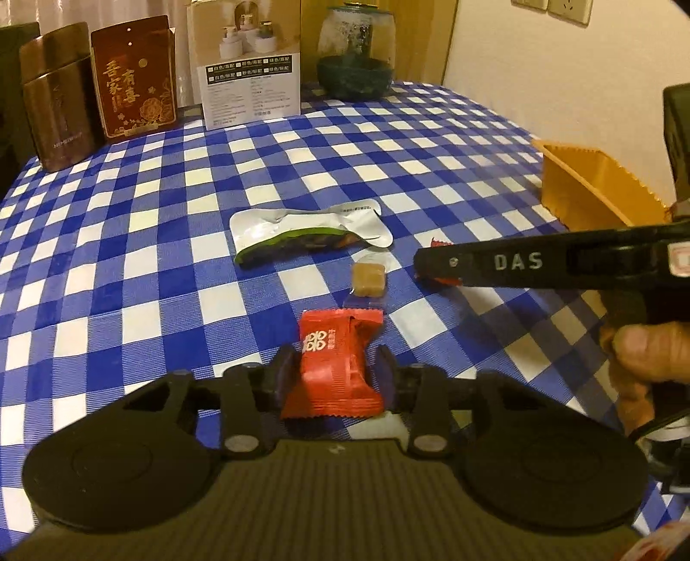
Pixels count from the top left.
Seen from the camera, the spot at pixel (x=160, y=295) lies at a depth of one hundred eighty-eight millimetres.
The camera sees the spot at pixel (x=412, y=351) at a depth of one hundred seventy-seven millimetres.
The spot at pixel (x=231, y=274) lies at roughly two hundred seven millimetres from the camera.
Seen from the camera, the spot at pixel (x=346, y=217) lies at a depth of two hundred twenty-seven millimetres.
